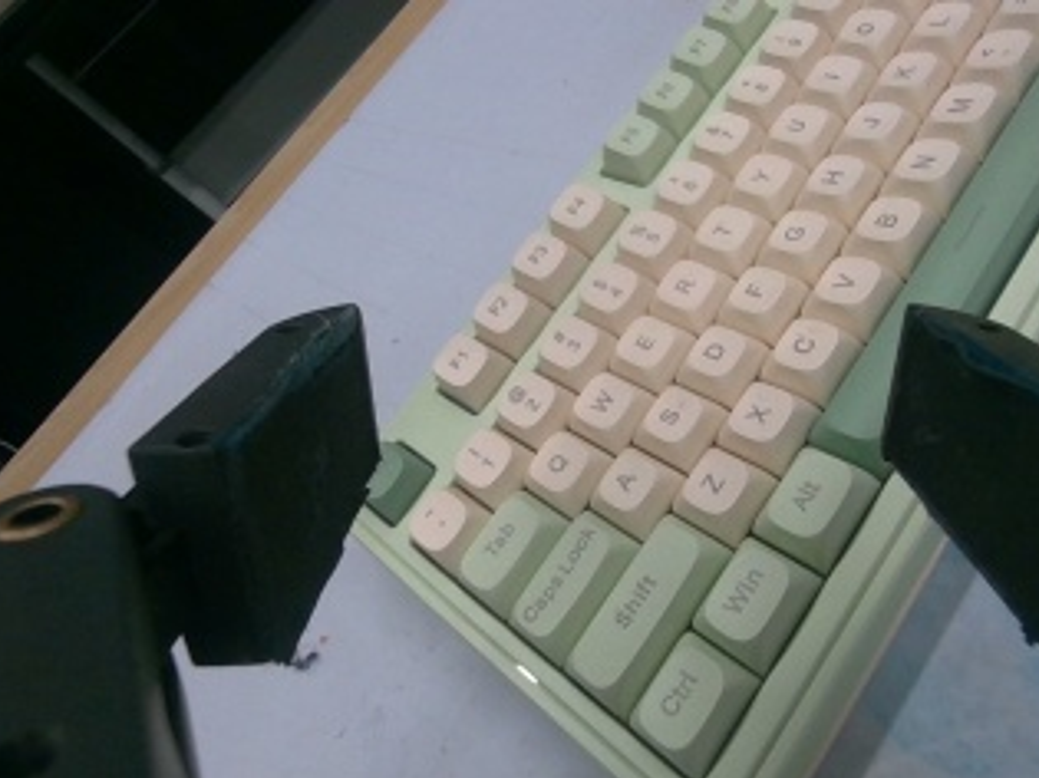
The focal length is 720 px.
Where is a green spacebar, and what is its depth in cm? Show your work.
Position in the image: (981, 242)
Endpoints: (937, 235), (1007, 278)
Span in pixels = sqrt((1007 - 937)**2 + (278 - 235)**2) = 82 px
Physical span ~ 1.8 cm
Distance from the camera = focal length * physical span / span in pixels = 720 * 1.8 / 82 = 15.8 cm
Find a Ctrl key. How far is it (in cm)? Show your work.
Position in the image: (697, 697)
Endpoints: (655, 682), (729, 731)
Span in pixels = sqrt((729 - 655)**2 + (731 - 682)**2) = 89 px
Physical span ~ 1.6 cm
Distance from the camera = focal length * physical span / span in pixels = 720 * 1.6 / 89 = 12.9 cm
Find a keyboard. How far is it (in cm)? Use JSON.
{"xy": [644, 515], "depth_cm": 16.1}
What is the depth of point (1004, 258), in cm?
15.7
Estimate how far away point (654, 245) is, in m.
0.194
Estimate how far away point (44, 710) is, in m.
0.050
